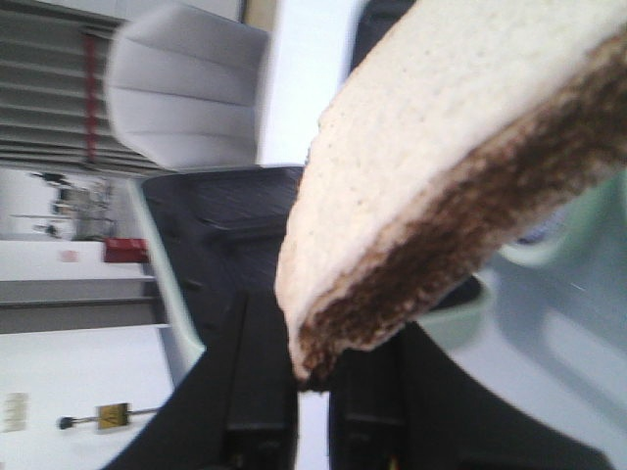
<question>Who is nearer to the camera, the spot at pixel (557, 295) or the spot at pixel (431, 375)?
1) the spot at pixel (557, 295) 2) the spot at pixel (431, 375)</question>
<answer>2) the spot at pixel (431, 375)</answer>
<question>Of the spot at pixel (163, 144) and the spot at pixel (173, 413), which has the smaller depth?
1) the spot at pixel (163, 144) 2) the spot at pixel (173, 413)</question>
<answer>2) the spot at pixel (173, 413)</answer>
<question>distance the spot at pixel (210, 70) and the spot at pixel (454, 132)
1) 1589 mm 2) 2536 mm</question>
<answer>1) 1589 mm</answer>
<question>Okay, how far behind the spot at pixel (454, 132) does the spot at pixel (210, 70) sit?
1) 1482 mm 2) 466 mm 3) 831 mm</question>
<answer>1) 1482 mm</answer>
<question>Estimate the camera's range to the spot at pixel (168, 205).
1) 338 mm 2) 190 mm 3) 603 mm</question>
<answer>1) 338 mm</answer>
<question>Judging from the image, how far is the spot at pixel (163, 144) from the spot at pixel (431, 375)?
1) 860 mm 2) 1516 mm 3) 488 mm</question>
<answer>2) 1516 mm</answer>
